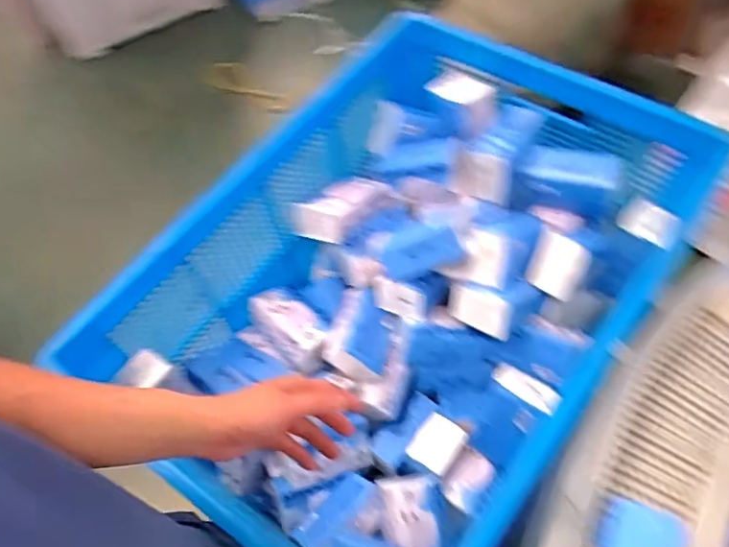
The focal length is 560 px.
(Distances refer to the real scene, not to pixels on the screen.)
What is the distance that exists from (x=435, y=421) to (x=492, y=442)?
94 mm

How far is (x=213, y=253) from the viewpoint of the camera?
83.6 cm

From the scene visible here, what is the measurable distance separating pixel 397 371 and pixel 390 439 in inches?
4.42

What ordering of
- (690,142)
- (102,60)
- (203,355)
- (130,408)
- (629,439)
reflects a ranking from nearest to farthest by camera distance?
(130,408)
(629,439)
(690,142)
(203,355)
(102,60)

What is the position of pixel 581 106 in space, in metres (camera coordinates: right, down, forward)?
(0.326, -0.245, 0.874)

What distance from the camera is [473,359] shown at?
0.911m

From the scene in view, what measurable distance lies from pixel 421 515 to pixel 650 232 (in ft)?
1.813

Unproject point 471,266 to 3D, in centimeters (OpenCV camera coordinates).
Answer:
(16.3, -0.6, 85.8)

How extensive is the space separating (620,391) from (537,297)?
0.234 metres

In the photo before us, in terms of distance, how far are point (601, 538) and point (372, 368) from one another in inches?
17.63

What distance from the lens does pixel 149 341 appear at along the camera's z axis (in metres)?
0.800

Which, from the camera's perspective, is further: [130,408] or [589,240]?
[589,240]

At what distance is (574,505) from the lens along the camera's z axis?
59.4 cm

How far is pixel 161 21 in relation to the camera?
2395 millimetres

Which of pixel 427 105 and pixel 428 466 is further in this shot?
pixel 427 105

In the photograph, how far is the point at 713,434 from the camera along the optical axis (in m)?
0.638

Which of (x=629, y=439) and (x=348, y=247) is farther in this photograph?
(x=348, y=247)

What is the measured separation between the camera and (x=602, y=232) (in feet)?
2.970

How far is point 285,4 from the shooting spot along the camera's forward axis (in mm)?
2486

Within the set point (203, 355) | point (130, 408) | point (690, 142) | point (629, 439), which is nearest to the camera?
point (130, 408)

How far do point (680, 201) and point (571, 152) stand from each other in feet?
0.572

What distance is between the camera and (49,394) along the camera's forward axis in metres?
0.414

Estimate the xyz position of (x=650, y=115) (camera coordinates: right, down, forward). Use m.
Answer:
(0.406, -0.218, 0.824)
